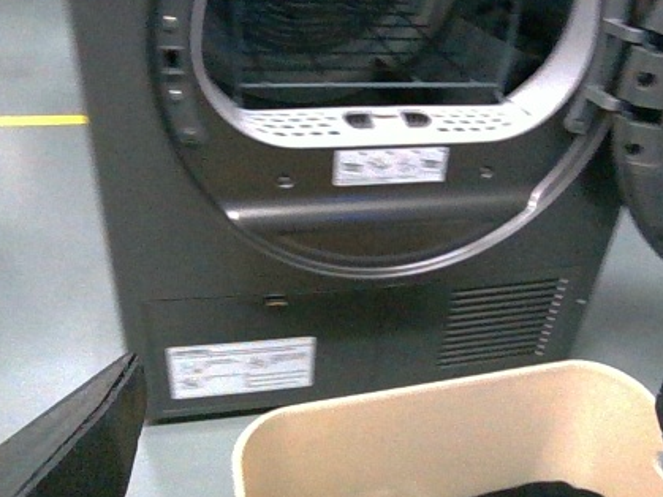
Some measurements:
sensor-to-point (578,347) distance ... 92 cm.
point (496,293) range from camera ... 77 cm.
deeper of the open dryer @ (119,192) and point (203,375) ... Point (203,375).
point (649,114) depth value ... 62 cm.
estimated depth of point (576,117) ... 66 cm.
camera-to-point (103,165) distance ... 59 cm.
